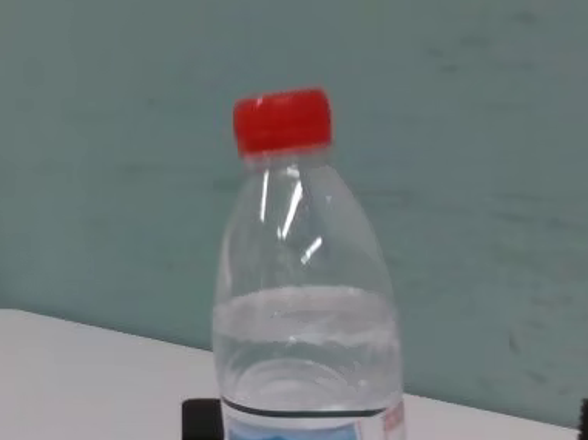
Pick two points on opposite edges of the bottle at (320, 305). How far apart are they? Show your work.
True span ≈ 5.9 cm
Edge pixels: (214, 318), (390, 298)
Span in pixels = √((390 − 214)² + (318 − 298)²) = 177 px
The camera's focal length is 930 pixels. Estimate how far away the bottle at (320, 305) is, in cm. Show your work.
Depth = focal length × true span ÷ span in pixels = 930 × 5.9 ÷ 177 = 31.0 cm
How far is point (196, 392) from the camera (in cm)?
70.6
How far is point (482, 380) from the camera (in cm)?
60.9
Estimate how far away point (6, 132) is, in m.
0.970
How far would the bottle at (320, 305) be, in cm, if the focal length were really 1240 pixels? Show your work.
Depth = focal length × true span ÷ span in pixels = 1240 × 5.9 ÷ 177 = 41.3 cm
